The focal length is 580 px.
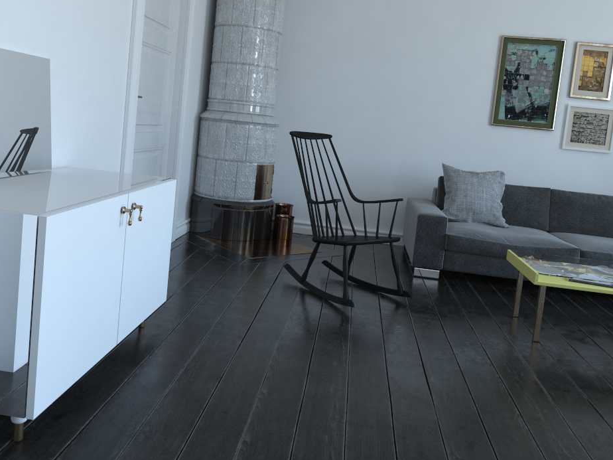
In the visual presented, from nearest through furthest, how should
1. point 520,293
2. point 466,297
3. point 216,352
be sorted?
point 216,352
point 520,293
point 466,297

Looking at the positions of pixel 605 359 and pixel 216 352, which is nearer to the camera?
pixel 216 352

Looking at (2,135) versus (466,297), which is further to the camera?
(466,297)

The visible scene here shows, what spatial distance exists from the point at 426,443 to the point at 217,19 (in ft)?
12.9

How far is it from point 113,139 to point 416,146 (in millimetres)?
2995

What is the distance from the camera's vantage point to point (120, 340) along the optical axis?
94.6 inches

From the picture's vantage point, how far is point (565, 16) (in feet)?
16.8

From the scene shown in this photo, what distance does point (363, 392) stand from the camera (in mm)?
2481

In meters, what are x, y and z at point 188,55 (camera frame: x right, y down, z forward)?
(-0.93, -1.36, 4.45)

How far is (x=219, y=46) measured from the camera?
488 cm

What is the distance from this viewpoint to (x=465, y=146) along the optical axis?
5.38 m

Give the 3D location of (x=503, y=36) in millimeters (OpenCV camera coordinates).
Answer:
(1777, -1740, 5159)

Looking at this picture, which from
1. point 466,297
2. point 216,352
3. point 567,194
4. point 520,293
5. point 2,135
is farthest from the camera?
point 567,194

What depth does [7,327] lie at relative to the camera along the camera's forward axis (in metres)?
1.74

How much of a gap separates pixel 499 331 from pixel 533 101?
2.69 metres

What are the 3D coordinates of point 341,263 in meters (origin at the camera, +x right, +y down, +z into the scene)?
(0.27, 0.26, 4.64)

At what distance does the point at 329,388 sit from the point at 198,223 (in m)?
2.88

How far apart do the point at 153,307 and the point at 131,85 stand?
1442mm

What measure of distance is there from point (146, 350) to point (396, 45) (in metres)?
3.77

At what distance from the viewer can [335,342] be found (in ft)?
9.83

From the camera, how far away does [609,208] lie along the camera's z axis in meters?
4.97

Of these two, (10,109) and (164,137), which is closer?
(10,109)

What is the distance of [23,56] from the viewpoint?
92.1 inches
